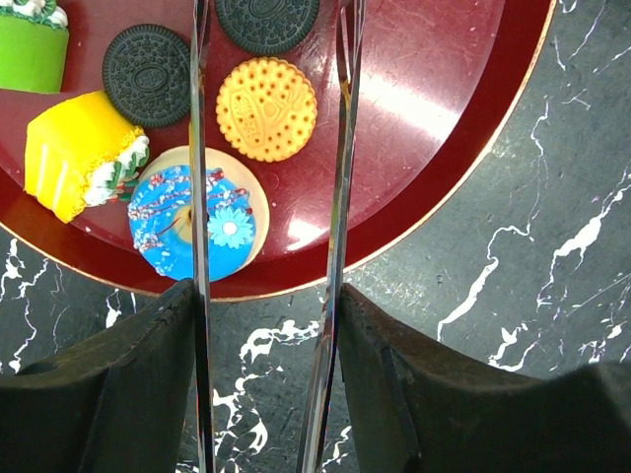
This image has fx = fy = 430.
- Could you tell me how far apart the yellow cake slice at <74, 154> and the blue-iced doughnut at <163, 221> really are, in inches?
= 1.9
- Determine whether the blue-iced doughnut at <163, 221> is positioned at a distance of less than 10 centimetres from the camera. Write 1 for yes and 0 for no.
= 0
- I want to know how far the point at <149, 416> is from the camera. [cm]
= 8.5
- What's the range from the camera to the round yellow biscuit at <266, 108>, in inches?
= 7.8
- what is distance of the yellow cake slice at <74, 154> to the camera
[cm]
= 17.0
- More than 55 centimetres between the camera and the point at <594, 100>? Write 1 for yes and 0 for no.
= 0
